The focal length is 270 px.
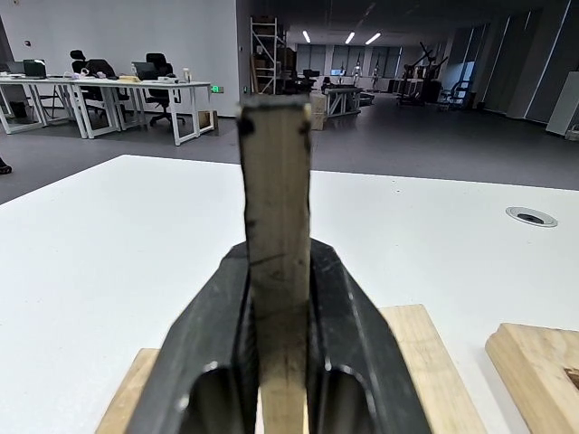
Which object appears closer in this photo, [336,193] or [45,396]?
[45,396]

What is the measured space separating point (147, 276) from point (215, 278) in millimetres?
206

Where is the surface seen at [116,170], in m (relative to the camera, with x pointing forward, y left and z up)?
(0.475, 0.298, 0.105)

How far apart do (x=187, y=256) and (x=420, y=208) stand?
312 millimetres

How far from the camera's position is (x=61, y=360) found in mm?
171

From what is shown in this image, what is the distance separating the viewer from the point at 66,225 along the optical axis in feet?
1.027

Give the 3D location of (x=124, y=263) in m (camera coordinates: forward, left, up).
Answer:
(0.256, 0.153, -0.030)

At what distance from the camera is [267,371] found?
0.228 feet

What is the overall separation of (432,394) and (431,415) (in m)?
0.011

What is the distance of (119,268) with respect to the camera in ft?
0.823

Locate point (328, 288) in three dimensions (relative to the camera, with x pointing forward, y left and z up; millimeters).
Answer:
(65, -9, -14)

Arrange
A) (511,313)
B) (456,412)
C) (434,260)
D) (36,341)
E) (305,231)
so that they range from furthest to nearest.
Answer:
(434,260) → (511,313) → (36,341) → (456,412) → (305,231)

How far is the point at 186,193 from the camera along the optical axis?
0.403 m

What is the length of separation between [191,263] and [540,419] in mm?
259

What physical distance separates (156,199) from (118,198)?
52 millimetres

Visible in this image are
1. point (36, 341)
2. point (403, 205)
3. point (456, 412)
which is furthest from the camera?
point (403, 205)

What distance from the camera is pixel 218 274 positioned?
69mm

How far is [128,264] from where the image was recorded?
25.5cm

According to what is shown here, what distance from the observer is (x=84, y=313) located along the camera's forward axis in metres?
0.205

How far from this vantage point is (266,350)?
0.066 m

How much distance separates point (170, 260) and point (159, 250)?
0.024 m

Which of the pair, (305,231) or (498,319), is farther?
(498,319)
